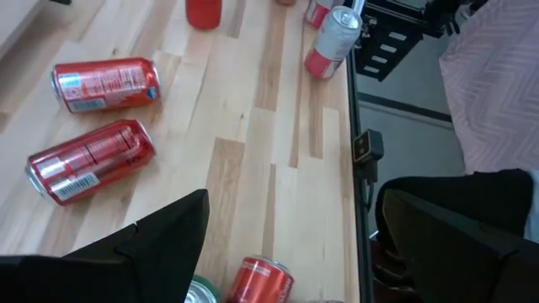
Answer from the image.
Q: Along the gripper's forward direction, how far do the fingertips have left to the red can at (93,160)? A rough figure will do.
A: 18cm
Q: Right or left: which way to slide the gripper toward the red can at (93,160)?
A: left
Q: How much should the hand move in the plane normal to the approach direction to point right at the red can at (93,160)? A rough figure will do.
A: left by 21cm; down by 5cm
